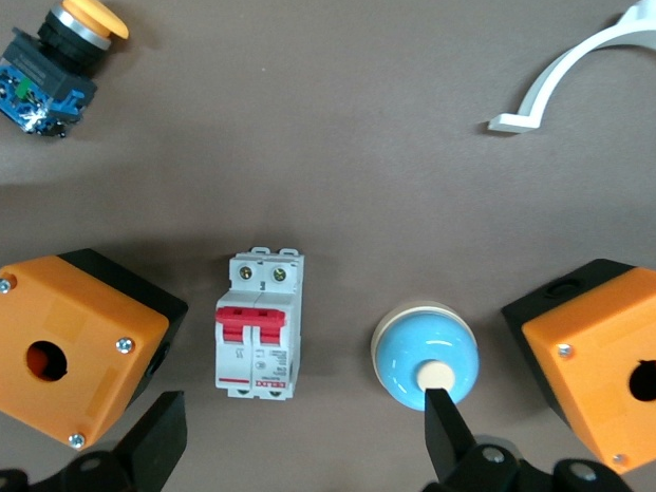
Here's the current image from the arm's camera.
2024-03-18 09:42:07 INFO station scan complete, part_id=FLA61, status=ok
What's the camera depth reading for the blue dome at 426,353? -> 8.7 in
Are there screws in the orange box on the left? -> Yes, there are screws near its corners.
Is it the circuit breaker at 259,337 or the surface at 225,167 that's farther from the camera? -> the surface at 225,167
Quick one: depth of the surface at 445,135? -> 9.5 in
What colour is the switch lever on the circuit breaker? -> Red
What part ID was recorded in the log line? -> FLA61
What's the z-distance of the surface at 592,268 from the camera? -> 9.5 in
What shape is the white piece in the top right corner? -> A curved arc
